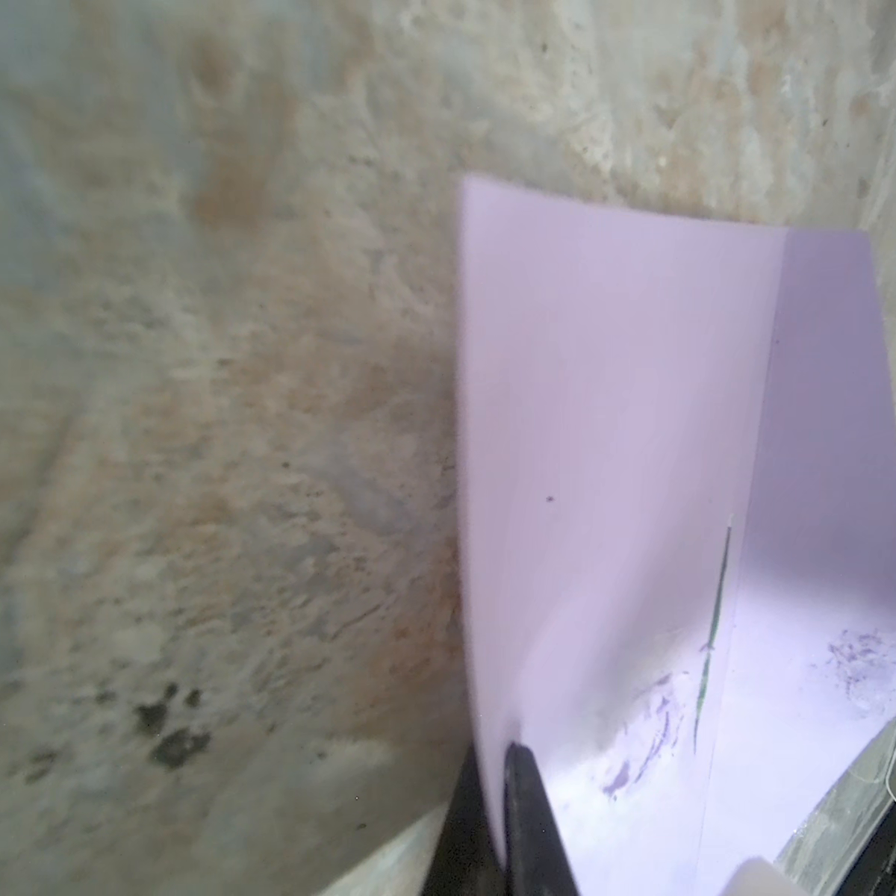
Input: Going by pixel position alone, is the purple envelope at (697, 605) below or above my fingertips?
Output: In the frame, the purple envelope at (697, 605) is above the fingertips.
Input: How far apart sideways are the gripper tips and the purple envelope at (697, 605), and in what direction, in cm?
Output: Roughly 5.3 cm right.
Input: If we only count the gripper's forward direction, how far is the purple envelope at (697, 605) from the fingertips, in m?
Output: Approximately 0.035 m.
